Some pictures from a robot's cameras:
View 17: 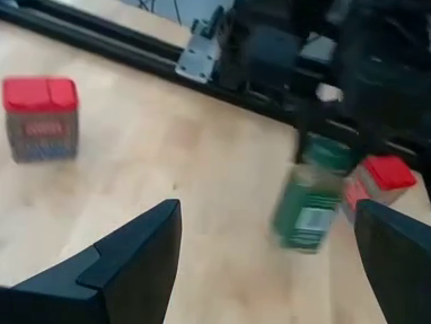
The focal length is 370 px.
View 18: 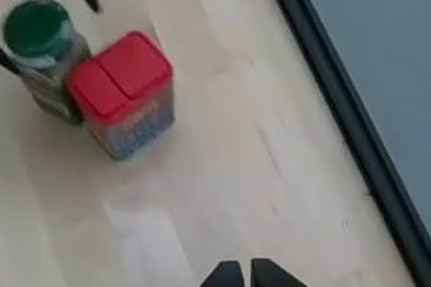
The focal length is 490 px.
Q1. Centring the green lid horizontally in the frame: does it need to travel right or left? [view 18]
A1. right

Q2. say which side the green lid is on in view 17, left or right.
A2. right

